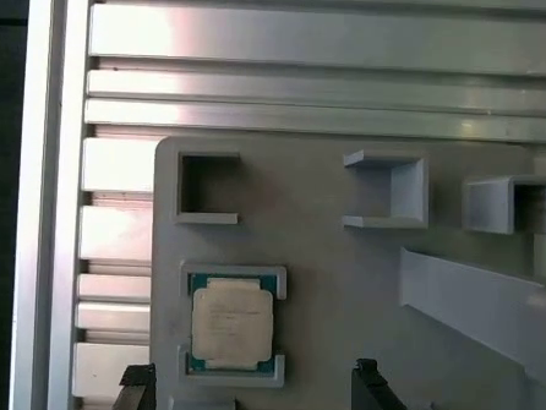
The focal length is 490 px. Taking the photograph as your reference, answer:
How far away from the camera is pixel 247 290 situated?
26.3 cm

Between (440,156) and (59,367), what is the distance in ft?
0.83

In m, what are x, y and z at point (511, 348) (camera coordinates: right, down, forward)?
(0.085, 0.051, 0.183)

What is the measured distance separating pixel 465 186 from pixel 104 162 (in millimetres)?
209

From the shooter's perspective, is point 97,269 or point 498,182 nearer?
point 498,182

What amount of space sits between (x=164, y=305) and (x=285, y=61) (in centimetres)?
15.8

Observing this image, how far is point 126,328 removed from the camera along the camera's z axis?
0.28 metres

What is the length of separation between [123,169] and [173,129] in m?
0.04

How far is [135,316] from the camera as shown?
0.913 feet

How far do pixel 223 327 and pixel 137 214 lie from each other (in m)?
0.08

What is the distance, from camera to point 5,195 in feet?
3.56

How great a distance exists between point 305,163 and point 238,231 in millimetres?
55

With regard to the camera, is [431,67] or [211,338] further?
[431,67]

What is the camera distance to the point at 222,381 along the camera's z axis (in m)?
0.26

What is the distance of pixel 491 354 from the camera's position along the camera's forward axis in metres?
0.29

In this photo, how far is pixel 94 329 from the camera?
277mm

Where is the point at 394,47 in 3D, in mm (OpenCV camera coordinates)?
(71, -94, 292)

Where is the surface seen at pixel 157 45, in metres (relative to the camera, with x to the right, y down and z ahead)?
(-0.068, -0.094, 0.279)

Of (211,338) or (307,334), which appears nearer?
(211,338)

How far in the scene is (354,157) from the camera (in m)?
0.26

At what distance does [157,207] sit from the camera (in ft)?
0.90
